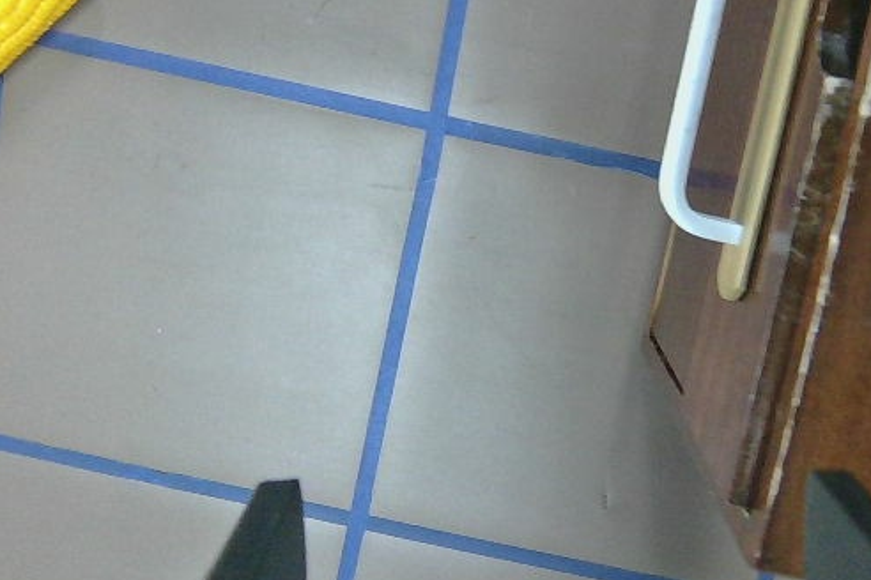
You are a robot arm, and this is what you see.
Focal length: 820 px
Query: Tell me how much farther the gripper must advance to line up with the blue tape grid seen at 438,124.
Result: 29.2 centimeters.
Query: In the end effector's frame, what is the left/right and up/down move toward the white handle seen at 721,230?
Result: Right: 6.8 centimeters; up: 3.3 centimeters.
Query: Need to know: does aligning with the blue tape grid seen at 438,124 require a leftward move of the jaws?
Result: Yes.
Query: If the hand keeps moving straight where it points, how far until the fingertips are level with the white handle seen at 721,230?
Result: 12.6 centimeters.
